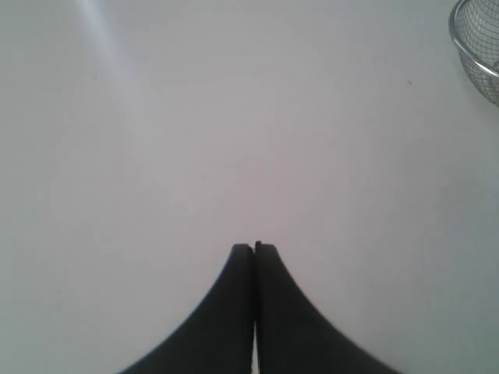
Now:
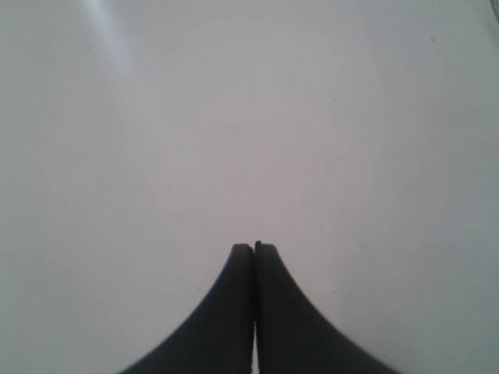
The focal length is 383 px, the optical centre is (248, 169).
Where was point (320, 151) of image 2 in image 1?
[303, 188]
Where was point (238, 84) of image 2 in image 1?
[232, 120]
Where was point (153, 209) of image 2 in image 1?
[157, 239]
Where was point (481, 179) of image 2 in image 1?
[438, 218]
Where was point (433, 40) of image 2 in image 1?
[405, 84]
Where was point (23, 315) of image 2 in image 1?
[45, 334]
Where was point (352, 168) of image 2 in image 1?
[331, 205]
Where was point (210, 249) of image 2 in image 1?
[207, 277]
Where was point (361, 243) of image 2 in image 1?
[336, 274]
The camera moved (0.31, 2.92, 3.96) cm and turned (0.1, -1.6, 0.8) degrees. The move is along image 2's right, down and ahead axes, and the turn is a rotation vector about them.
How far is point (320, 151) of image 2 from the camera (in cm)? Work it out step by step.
Match in image 1: (303, 188)
Lens distortion: small
With the camera's turn undone = (303, 188) rotated by (-0.1, 1.6, -0.8) degrees = (314, 188)
Disparity in y = 188 - 151 = 37 px
Pixels from centre = 188 - 169 = 19 px
Depth = (focal length * move down - pixels from centre * move ahead) / disparity = (383 * 2.92 - 19 * 3.96) / 37 = (1118.36 - 75.24) / 37 = 1043.12 / 37 = 28.2 cm
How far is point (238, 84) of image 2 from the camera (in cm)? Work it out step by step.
Match in image 1: (232, 120)
Lens distortion: small
With the camera's turn undone = (232, 120) rotated by (-0.1, 1.6, -0.8) degrees = (242, 121)
Disparity in y = 121 - 84 = 37 px
Pixels from centre = 121 - 169 = -48 px
Depth = (focal length * move down - pixels from centre * move ahead) / disparity = (383 * 2.92 - (-48) * 3.96) / 37 = (1118.36 - (-190.08)) / 37 = 1308.44 / 37 = 35.4 cm
